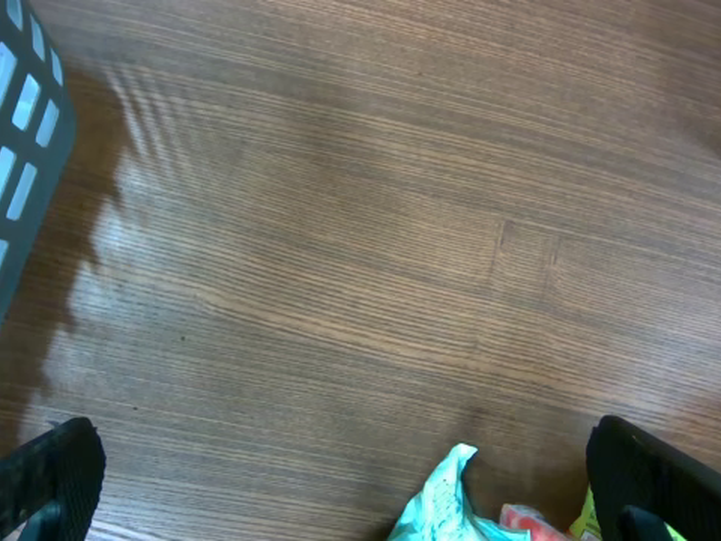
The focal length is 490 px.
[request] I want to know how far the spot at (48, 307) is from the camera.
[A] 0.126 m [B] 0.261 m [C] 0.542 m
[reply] B
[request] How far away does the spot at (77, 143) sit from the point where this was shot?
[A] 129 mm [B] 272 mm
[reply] B
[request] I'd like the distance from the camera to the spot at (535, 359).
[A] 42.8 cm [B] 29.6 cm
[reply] B
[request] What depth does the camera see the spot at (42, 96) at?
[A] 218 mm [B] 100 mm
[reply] A
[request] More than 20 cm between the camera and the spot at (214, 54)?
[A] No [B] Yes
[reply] B
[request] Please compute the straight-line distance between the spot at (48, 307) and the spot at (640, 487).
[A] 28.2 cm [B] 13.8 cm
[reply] A
